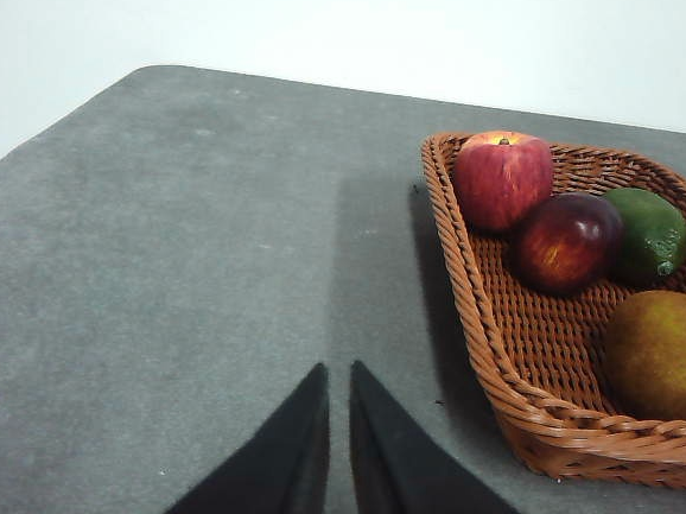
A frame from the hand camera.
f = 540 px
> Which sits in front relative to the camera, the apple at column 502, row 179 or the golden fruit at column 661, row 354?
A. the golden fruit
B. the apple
A. the golden fruit
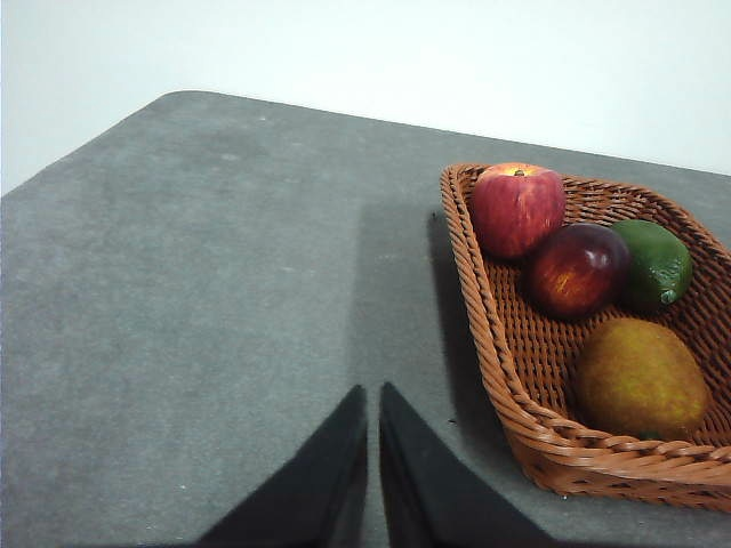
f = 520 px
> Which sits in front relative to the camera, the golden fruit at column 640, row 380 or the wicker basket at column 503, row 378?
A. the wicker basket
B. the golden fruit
A. the wicker basket
